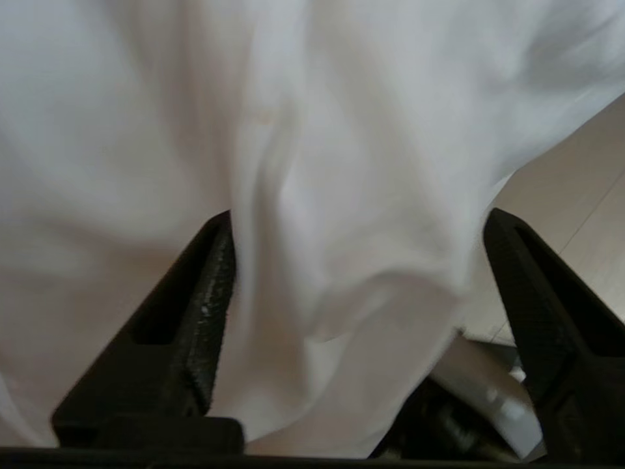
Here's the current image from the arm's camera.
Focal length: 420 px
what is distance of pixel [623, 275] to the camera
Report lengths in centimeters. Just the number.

98.4

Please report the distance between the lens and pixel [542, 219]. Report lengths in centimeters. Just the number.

95.2

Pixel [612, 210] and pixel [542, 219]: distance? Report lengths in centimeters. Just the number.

24.6

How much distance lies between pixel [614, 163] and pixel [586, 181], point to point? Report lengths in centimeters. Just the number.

14.0

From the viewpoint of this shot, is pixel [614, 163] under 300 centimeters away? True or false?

True.

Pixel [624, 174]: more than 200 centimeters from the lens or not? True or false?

False.

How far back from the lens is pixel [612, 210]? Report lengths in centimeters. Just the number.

103.6

